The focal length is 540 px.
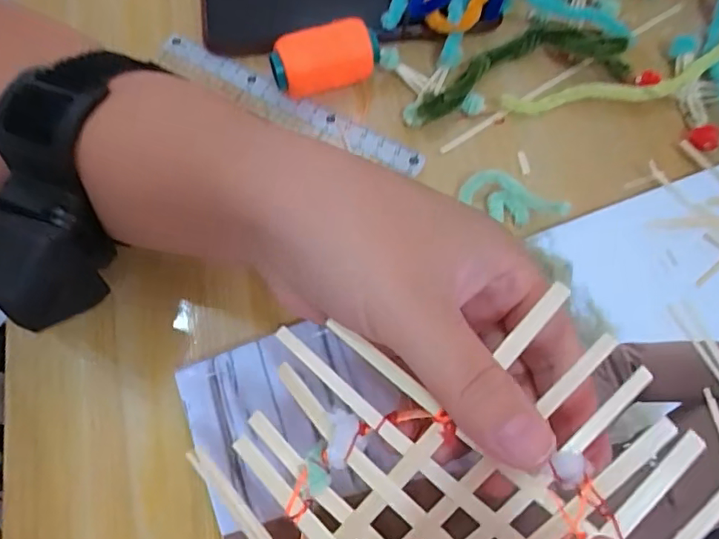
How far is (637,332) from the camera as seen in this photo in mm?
244

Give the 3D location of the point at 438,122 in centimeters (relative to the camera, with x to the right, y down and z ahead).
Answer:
(4.2, -7.8, 28.6)

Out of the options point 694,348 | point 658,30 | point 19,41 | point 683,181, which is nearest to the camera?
point 19,41

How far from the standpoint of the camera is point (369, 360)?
6.81 inches

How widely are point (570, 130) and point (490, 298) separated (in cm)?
15.2

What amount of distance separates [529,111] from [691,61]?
0.313ft

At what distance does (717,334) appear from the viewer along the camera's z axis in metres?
0.244

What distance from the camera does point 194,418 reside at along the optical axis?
0.734ft

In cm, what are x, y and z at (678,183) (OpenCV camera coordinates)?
(15.9, -4.3, 26.9)

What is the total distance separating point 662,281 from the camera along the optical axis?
9.91 inches

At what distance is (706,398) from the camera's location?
0.772 ft

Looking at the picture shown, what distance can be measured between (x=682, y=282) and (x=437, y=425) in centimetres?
16.0

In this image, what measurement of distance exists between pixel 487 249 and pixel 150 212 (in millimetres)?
117

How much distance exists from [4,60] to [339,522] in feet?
0.688

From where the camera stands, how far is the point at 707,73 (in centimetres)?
29.5

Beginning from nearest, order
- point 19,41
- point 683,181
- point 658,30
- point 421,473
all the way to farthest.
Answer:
point 421,473 < point 19,41 < point 683,181 < point 658,30

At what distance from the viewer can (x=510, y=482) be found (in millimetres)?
160

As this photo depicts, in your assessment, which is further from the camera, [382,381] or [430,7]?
[430,7]

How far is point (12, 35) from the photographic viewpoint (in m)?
0.215

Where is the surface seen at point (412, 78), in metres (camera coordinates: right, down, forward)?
(0.028, -0.104, 0.293)

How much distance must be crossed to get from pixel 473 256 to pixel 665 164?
17.0 cm

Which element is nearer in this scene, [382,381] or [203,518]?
[382,381]

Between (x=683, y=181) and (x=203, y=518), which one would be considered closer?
(x=203, y=518)
